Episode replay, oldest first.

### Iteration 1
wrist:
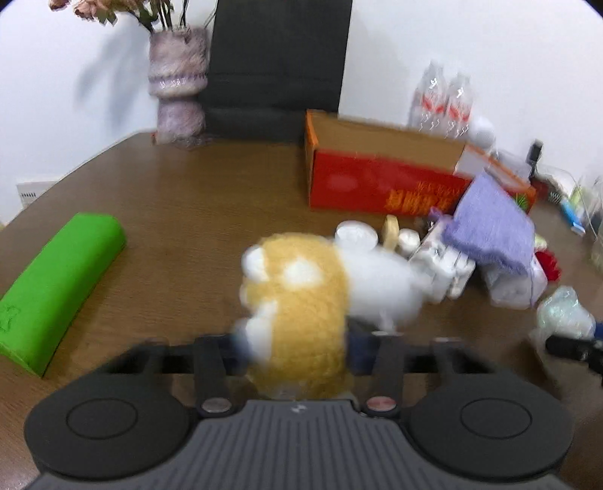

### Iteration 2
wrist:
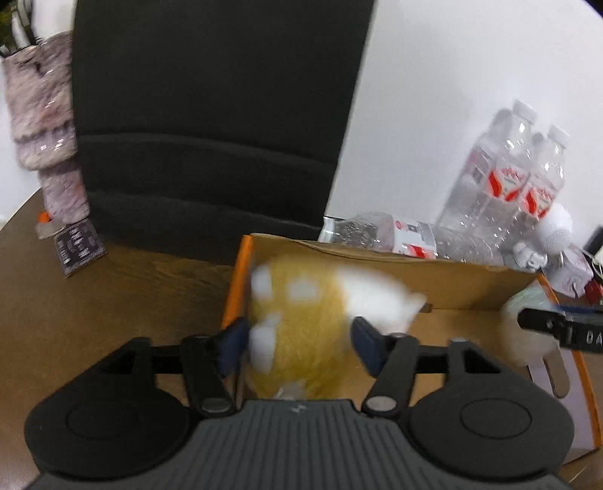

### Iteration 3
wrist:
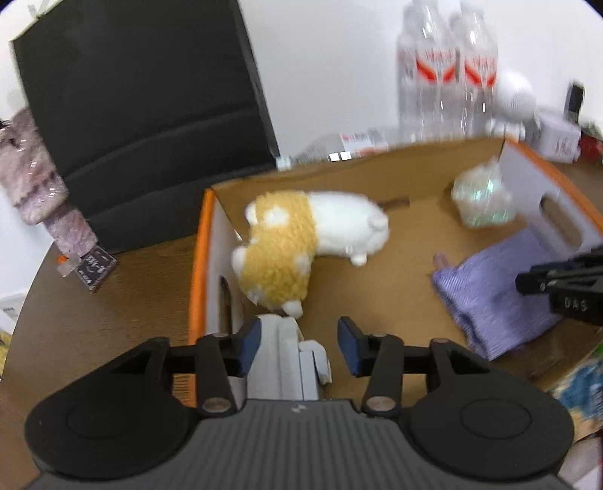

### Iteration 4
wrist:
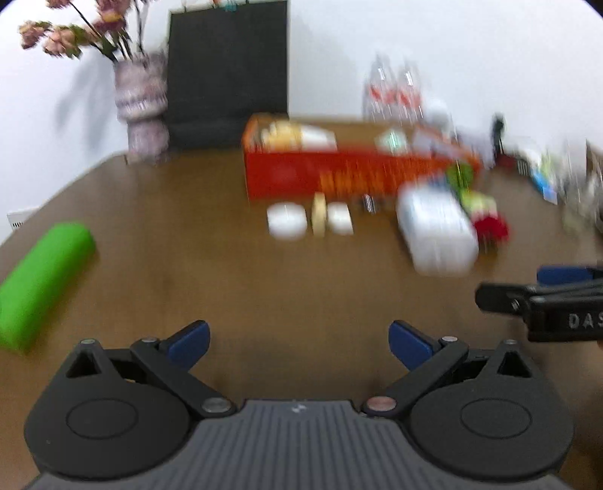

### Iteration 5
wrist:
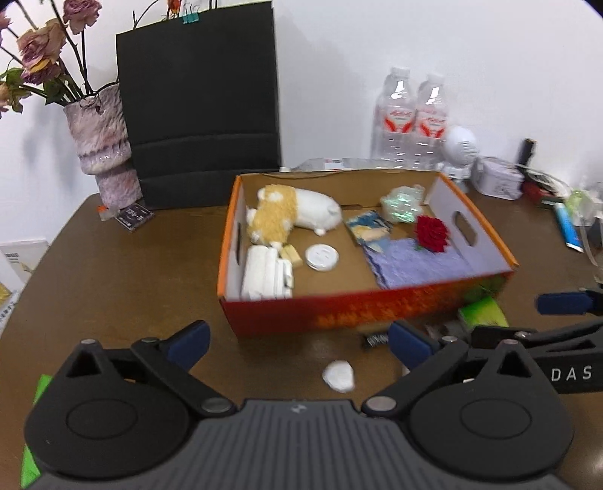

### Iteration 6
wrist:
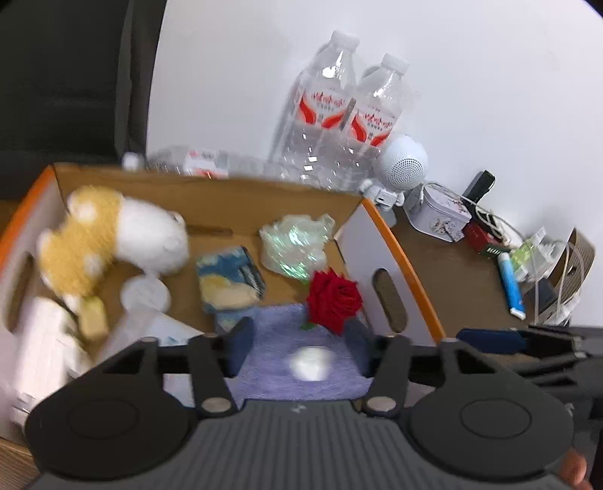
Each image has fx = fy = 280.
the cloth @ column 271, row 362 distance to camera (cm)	19.9
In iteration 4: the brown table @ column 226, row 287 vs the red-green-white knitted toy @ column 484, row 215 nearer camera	brown table
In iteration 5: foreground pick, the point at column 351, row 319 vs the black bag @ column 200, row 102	point at column 351, row 319
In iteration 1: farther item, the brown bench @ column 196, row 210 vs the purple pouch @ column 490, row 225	brown bench
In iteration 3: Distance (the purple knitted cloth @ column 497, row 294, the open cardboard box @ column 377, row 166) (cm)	15.6
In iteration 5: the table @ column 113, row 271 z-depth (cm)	35.2
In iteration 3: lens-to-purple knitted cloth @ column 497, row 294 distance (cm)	18.6
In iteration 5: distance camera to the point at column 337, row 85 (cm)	43.6
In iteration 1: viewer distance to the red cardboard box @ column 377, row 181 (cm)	28.6
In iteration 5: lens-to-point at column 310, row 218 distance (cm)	38.5
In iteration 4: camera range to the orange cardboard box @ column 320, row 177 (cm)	32.4
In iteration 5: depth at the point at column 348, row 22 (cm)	35.0
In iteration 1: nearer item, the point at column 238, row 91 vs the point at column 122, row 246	point at column 122, row 246
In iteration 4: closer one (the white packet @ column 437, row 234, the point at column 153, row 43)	white packet @ column 437, row 234
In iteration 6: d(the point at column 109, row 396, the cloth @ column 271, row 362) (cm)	15.5
